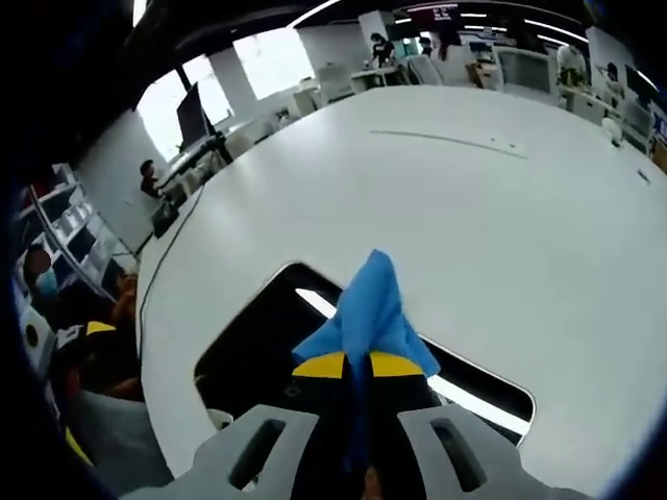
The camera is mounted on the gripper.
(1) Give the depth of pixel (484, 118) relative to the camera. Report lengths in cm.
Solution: 33.6 cm or so.
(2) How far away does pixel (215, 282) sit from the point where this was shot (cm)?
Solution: Somewhere near 22.9 cm.
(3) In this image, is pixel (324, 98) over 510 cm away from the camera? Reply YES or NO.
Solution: NO
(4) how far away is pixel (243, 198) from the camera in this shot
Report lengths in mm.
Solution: Estimated at 359 mm.
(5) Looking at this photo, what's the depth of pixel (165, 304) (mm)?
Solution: Estimated at 239 mm.
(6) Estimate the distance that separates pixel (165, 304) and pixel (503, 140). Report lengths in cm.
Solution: About 59.5 cm, straight-line.
